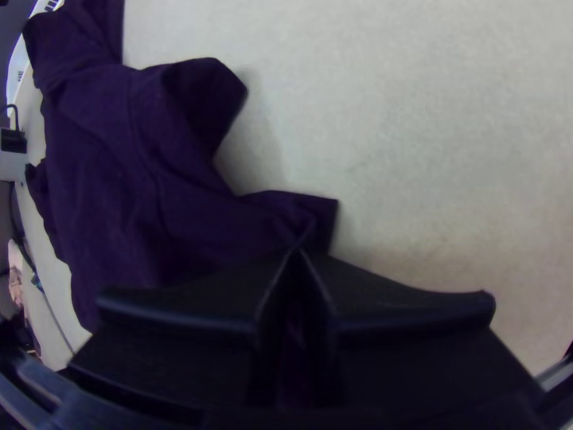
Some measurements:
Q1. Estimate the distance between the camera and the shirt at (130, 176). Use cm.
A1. 12.9

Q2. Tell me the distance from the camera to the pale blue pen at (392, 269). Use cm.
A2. not in the image

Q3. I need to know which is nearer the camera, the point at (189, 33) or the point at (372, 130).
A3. point at (372, 130)

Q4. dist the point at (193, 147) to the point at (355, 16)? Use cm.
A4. 10.6

